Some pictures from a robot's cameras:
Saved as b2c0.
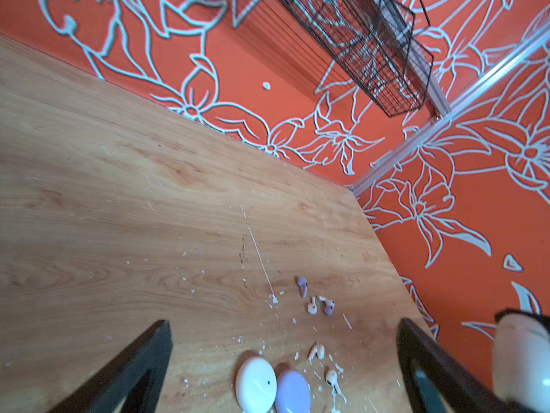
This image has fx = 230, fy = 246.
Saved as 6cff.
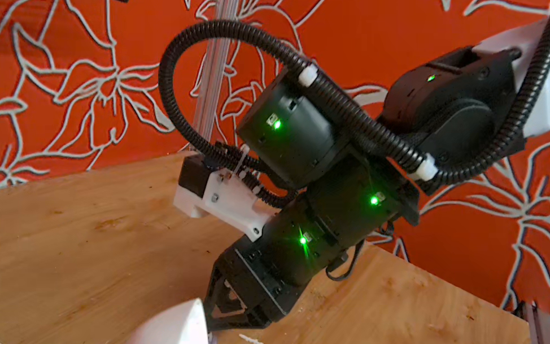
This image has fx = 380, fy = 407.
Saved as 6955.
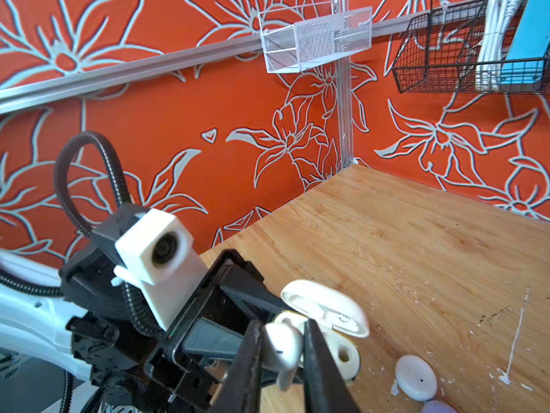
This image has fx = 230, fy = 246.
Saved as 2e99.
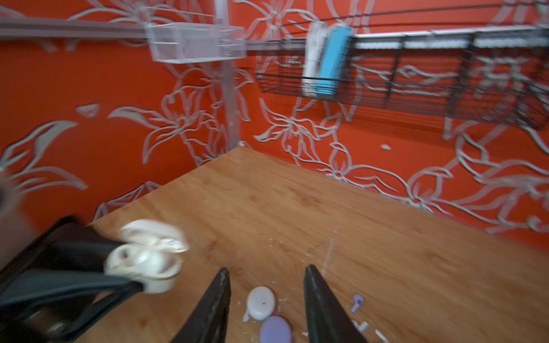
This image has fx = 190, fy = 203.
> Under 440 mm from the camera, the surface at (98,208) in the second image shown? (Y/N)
N
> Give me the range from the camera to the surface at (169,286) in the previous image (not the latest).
Close to 169 mm.
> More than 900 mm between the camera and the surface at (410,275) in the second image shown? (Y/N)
N
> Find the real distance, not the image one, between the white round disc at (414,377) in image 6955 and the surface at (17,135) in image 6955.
My estimate is 732 mm.
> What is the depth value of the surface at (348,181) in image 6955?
773 mm.
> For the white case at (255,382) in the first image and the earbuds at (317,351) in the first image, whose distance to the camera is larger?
The earbuds.
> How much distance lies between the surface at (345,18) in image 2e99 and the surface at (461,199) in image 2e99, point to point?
It's about 542 mm.
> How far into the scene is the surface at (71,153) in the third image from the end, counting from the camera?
The surface at (71,153) in the third image from the end sits about 645 mm away.
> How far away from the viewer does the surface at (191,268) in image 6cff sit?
The depth is 484 mm.
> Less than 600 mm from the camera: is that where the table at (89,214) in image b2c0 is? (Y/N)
Y
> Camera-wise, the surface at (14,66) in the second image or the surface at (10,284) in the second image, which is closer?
Looks like the surface at (10,284) in the second image.
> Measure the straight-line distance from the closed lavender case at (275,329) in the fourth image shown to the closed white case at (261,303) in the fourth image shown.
About 42 mm.
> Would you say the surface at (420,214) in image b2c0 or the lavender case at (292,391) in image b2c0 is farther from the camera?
The surface at (420,214) in image b2c0, it's more distant.
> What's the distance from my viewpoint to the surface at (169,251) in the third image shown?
Somewhere near 149 mm.
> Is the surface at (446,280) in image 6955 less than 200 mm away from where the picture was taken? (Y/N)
N
